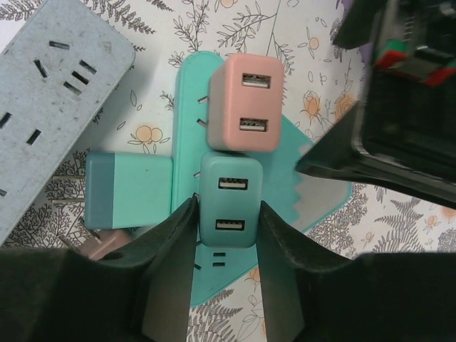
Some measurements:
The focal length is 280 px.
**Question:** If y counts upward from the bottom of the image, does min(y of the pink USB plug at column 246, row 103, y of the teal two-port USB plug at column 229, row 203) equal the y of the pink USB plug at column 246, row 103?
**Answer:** no

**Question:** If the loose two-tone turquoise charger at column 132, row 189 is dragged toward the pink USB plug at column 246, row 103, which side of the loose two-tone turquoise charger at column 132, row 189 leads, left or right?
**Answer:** right

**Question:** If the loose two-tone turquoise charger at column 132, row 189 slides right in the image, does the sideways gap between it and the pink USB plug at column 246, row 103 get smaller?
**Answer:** yes

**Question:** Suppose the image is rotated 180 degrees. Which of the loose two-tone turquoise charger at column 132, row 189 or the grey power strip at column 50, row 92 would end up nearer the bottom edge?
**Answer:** the grey power strip

